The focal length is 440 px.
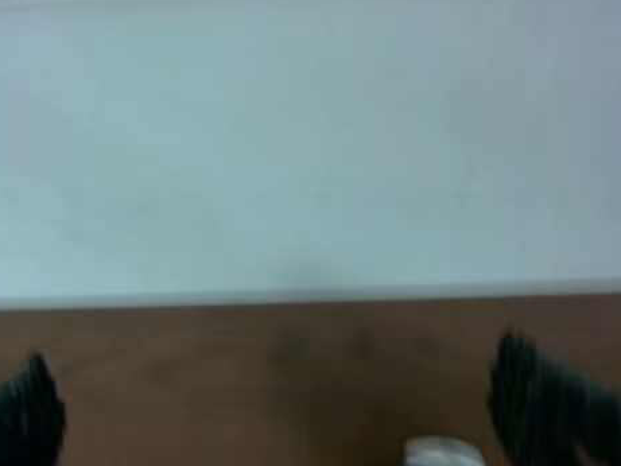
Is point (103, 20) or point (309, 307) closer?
point (103, 20)

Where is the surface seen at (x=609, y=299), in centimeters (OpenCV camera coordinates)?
(36.2, 8.1, 57.2)

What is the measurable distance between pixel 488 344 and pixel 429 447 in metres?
0.15

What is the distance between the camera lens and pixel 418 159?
18.26 inches

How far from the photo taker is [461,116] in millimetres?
440

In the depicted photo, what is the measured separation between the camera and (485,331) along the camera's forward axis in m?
0.53

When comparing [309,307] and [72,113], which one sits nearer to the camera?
[72,113]

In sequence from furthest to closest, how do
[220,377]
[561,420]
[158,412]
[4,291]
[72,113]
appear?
[4,291] > [220,377] > [158,412] > [72,113] > [561,420]

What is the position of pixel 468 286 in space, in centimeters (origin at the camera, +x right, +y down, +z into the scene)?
(19.8, 6.8, 57.9)

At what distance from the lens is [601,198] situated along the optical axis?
513 mm

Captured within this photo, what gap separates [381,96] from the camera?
0.42 meters

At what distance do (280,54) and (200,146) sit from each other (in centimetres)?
11.8

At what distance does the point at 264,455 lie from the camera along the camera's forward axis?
1.307 feet

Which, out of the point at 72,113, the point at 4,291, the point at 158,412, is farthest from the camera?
the point at 4,291

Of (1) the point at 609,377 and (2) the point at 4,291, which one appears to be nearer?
(1) the point at 609,377

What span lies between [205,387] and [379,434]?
0.18 metres

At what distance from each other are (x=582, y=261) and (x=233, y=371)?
44.3 centimetres

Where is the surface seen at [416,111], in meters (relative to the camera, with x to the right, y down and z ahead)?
(0.101, -0.117, 0.432)

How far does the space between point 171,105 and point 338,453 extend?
359 mm

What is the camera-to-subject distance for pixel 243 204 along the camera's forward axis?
476mm

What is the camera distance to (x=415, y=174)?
18.69 inches

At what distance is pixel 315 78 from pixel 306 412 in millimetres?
322

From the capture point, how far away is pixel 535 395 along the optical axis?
0.08 meters
